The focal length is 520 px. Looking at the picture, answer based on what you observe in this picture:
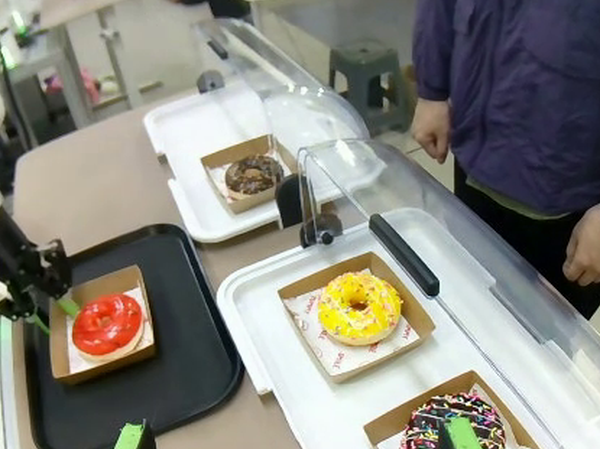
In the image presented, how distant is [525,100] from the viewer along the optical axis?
1.903 feet

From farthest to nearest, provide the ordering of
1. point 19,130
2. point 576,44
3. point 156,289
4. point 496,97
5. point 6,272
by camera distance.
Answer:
1. point 19,130
2. point 156,289
3. point 496,97
4. point 6,272
5. point 576,44

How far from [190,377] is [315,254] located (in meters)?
0.22

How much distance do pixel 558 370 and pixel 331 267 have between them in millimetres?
287

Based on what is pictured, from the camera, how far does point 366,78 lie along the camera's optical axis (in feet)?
7.47

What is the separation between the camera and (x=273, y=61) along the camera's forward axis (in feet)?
2.48

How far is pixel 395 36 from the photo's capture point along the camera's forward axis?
8.442ft

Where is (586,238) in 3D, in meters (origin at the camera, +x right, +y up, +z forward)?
(0.338, -0.012, 0.557)

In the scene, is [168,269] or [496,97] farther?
[168,269]

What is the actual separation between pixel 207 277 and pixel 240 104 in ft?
1.55

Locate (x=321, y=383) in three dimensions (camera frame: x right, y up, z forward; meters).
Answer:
(0.022, -0.168, 0.536)

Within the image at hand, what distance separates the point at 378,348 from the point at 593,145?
35.5cm

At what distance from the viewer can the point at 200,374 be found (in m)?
0.57

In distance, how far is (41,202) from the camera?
0.90 metres

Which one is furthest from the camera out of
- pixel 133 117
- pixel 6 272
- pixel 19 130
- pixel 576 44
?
pixel 19 130

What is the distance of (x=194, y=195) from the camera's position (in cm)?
82.6

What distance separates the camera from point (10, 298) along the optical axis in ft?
1.83

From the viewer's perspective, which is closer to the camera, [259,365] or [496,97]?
[259,365]

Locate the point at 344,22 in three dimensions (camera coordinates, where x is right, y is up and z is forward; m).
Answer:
(0.216, 1.031, 2.527)

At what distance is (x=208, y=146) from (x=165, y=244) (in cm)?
25.5

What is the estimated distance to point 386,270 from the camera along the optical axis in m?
0.61

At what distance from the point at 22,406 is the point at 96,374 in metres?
0.11

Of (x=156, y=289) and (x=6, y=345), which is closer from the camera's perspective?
(x=156, y=289)
